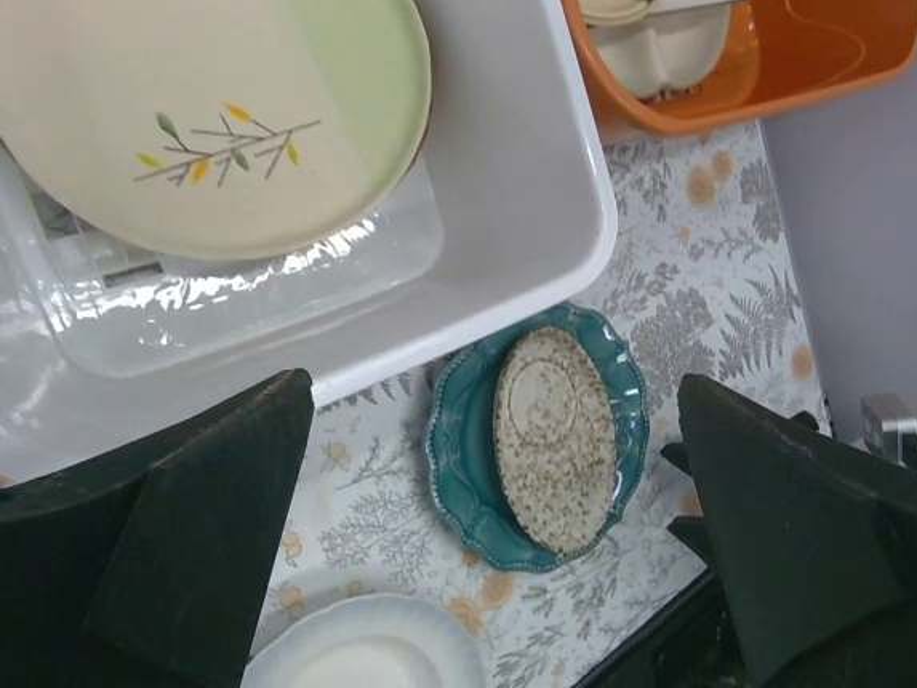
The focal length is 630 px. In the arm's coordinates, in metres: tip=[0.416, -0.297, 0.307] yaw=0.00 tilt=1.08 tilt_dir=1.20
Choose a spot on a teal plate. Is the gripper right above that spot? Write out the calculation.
Teal plate: pixel (471, 503)
Where the gripper would land: (334, 376)
Gap right in the picture ≈ 0.155 m
Gap up in the picture ≈ -0.094 m
Picture right, in the arm's axes = (cos(yaw), sin(yaw)) = (cos(0.00), sin(0.00)) = (1.000, 0.000)
Picture up, in the arm's axes = (-sin(yaw), cos(yaw)) = (0.000, 1.000)
Move = gap right × picture right + gap up × picture up = 0.155 × (1.000, 0.000) + (-0.094) × (0.000, 1.000) = (0.155, -0.094) m
Target = tip + move = (0.416, -0.297) + (0.155, -0.094) = (0.571, -0.391) m
Distance to move = √(0.155² + (-0.094)²) = 0.181 m
Lined up (within 0.02 m)? 0.181 ≥ 0.02, so no
